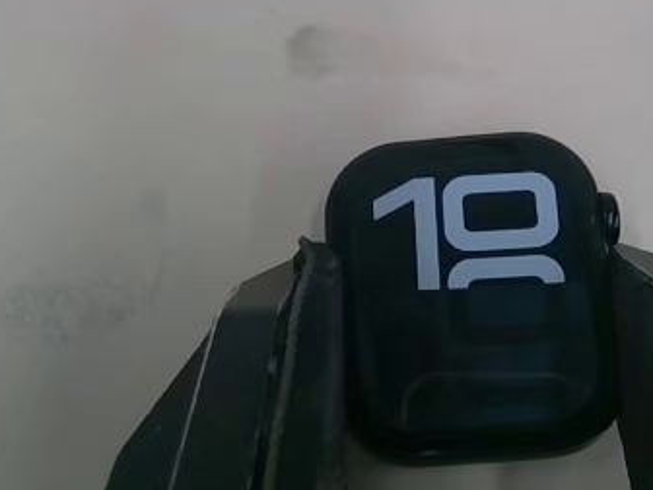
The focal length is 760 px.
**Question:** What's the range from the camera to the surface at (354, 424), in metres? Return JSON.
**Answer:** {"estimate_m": 0.093}

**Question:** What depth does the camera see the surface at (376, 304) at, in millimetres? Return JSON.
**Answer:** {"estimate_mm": 94}

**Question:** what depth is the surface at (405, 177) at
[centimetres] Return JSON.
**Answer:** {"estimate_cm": 9.8}

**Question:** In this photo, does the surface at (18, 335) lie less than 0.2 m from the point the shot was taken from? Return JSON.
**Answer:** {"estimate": true}

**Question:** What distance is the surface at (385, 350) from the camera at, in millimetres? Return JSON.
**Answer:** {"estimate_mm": 93}

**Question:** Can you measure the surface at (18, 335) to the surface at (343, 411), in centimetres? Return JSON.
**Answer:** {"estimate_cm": 4.8}

